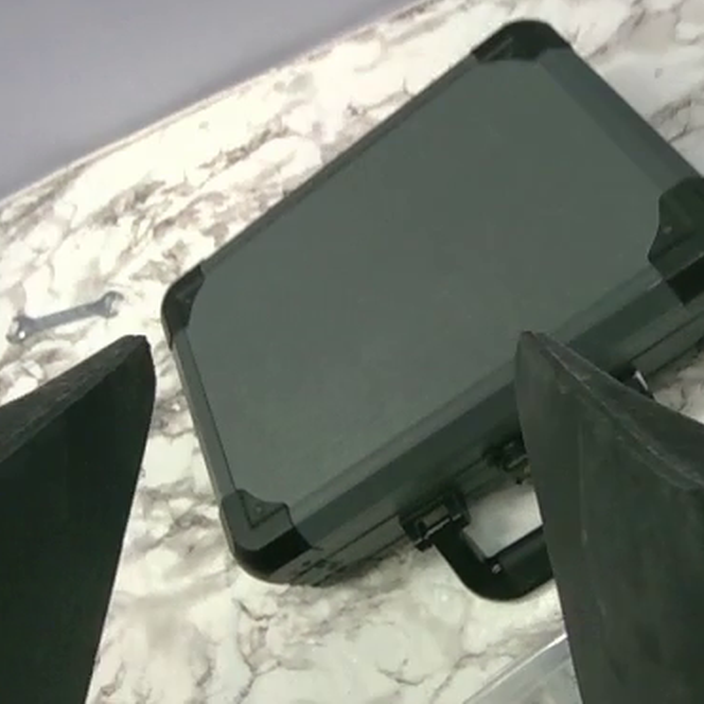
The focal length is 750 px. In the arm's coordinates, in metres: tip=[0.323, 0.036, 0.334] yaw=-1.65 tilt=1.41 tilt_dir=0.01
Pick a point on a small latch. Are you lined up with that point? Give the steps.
Small latch: at (447, 513)
Spot straight below the gripper: (643, 548)
Offset right in the picture ≈ -0.095 m
Offset up in the picture ≈ 0.022 m
Picture right, in the arm's axes = (cos(yaw), sin(yaw)) = (cos(-1.65), sin(-1.65)) = (-0.079, -0.997)
Picture up, in the arm's axes = (-sin(yaw), cos(yaw)) = (0.997, -0.079)
Move = offset right * picture right + offset up * picture up = -0.095 * (-0.079, -0.997) + 0.022 * (0.997, -0.079) = (0.029, 0.093) m
Target = tip + move = (0.323, 0.036) + (0.029, 0.093) = (0.352, 0.129) m
Distance to move = sqrt(0.029^2 + 0.093^2) = 0.097 m
Lined up (within 0.02 m)? 0.097 >= 0.02, so no
